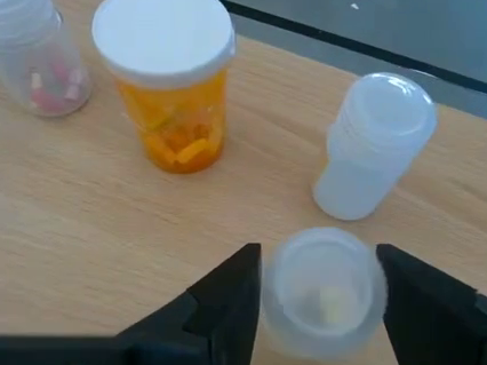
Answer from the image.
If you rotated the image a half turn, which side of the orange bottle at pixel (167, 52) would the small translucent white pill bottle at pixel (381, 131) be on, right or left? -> Left.
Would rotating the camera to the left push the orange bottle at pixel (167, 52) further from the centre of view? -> No.
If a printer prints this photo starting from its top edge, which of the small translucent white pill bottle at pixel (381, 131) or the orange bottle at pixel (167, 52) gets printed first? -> The orange bottle.
